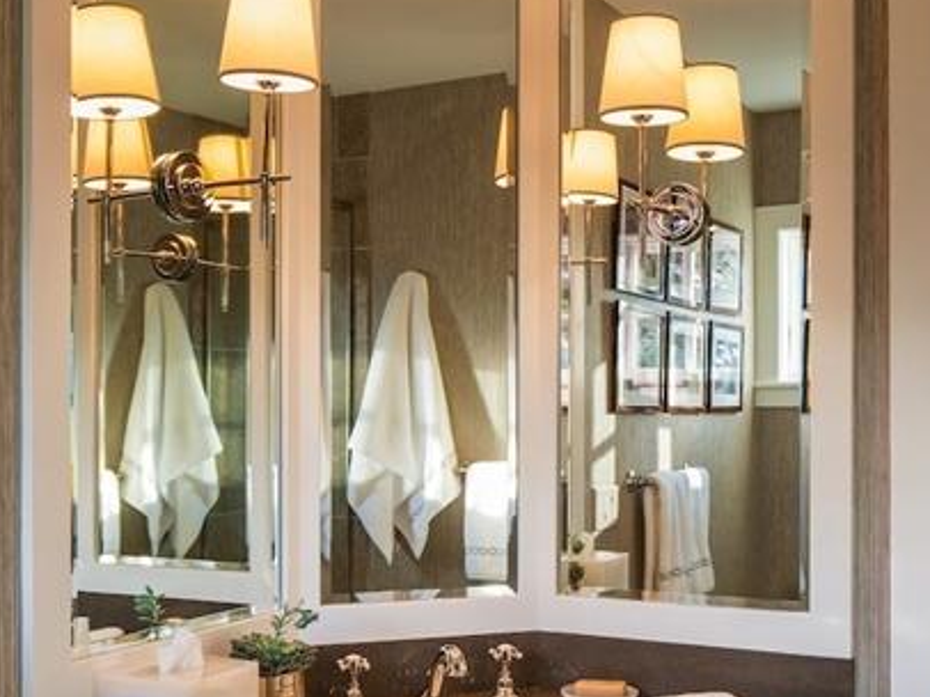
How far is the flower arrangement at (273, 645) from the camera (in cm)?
197.5
